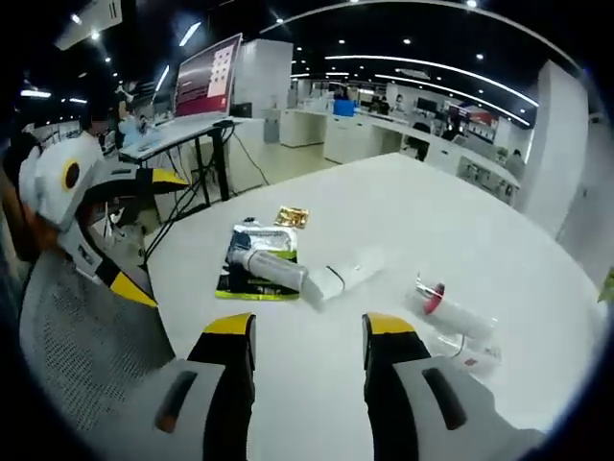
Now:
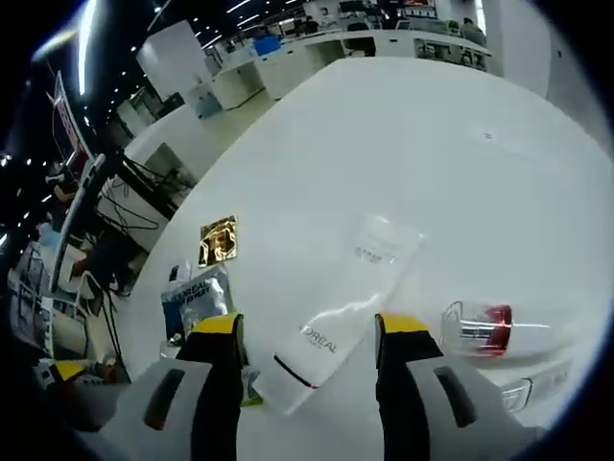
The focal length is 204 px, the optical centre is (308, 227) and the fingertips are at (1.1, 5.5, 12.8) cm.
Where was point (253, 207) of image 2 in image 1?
[321, 213]
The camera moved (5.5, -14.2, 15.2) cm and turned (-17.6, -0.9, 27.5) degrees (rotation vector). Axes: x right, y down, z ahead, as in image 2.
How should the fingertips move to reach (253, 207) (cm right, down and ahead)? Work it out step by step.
In image 1: (321, 213)
Lens distortion: small
Without the rotation = (321, 213) rotated by (17.6, 0.9, -27.5) degrees = (301, 143)
Parallax in y = 143 - 207 = -64 px
Pixels from centre = 143 - 227 = -84 px
Depth = (focal length · move down - pixels from centre · move ahead) / parallax = (204 · (-14.2) - (-84) · 15.2) / (-64) = (-2896.8 - (-1276.8)) / (-64) = -1620 / (-64) = 25.3 cm
Right of the camera ≈ -7.0 cm
Down from the camera ≈ -2.4 cm
Offset = (right, down, depth) - fingertips = (-7.0, -2.4, 25.3) - (1.1, 5.5, 12.8) = (-8.1, -7.9, 12.5) cm
Between the fingers? no
